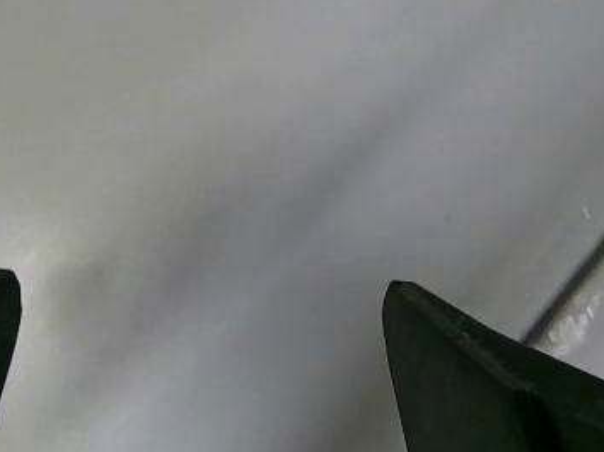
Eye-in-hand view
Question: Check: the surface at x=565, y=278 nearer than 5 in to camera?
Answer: no

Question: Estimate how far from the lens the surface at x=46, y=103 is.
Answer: about 265 mm

